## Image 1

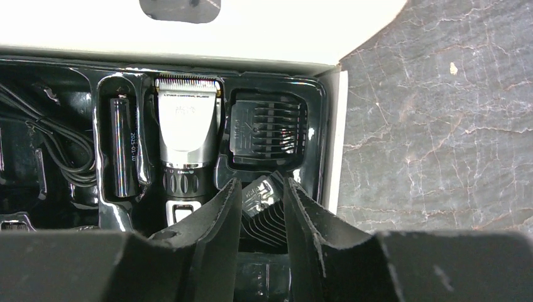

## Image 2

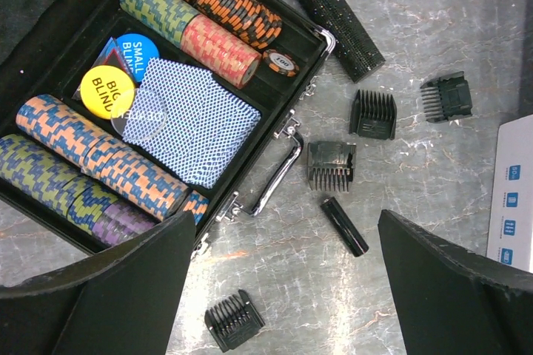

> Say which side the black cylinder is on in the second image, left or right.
Right
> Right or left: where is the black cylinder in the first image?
Left
